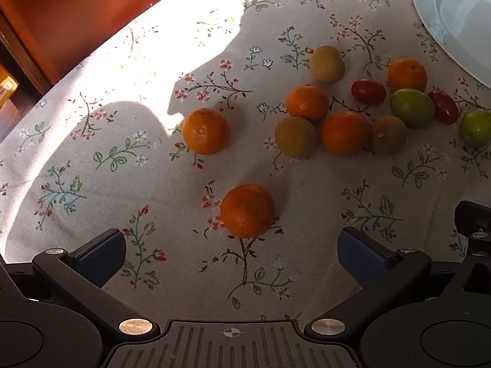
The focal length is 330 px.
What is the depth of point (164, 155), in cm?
23.1
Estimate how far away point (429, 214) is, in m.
0.19
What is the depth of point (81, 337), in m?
0.05
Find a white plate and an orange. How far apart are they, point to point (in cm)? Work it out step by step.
White plate: at (490, 34), depth ~ 26.0 cm
Orange: at (248, 212), depth ~ 18.0 cm
Offset in the image plane ~ 31.6 cm
Depth offset = 26.0 - 18.0 = 8.0 cm
Total distance = sqrt(offset in the image plane**2 + depth offset**2) = sqrt(31.6**2 + 8.0**2) = 32.6 cm
